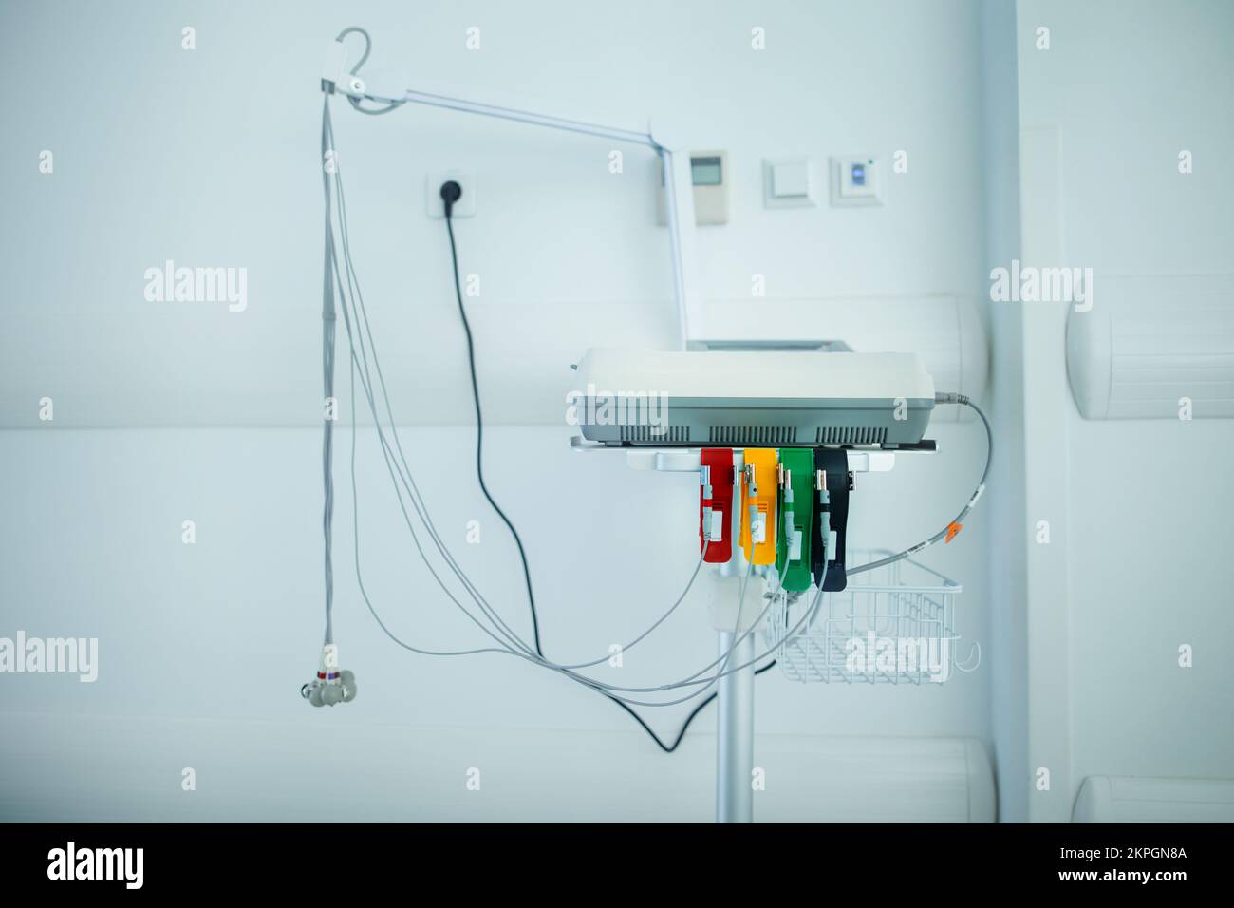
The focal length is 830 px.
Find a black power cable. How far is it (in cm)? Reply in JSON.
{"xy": [456, 196], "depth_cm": 120.0}
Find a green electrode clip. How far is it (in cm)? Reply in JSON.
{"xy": [796, 517], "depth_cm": 80.9}
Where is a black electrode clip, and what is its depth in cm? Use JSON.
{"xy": [834, 517], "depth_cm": 79.5}
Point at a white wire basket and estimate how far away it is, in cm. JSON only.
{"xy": [872, 628], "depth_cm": 93.5}
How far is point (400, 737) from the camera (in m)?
1.142
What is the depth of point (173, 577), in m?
1.256
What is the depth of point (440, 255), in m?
1.217
